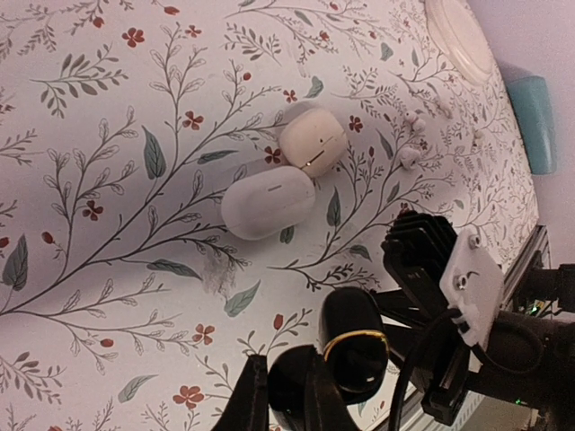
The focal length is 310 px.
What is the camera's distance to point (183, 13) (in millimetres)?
194

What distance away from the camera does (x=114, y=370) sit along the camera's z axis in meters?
0.15

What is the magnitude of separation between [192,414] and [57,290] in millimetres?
118

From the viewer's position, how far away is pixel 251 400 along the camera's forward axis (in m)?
0.07

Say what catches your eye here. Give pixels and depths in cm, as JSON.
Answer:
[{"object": "white oval pebble-shaped plastic case", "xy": [268, 203], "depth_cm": 18.7}, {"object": "small glossy black charging case", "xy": [352, 345], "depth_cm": 8.6}, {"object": "cream pebble-shaped case", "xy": [314, 143], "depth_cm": 20.9}]

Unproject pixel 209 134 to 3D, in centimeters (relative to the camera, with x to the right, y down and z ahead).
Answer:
(-5.1, -5.2, 19.8)

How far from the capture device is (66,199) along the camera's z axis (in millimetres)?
149

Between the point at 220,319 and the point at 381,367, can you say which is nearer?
the point at 381,367

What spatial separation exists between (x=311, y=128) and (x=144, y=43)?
13.6 cm

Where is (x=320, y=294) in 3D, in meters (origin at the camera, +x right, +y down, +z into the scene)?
(0.027, 0.064, 0.227)

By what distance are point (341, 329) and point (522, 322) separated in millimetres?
140

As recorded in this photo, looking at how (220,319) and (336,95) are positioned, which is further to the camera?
(336,95)

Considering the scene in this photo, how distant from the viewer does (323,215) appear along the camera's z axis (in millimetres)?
236

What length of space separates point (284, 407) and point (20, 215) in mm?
176

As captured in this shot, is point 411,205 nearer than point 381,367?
No

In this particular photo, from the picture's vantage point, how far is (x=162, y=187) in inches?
7.06

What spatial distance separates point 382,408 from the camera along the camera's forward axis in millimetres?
250

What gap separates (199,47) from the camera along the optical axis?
0.20 metres
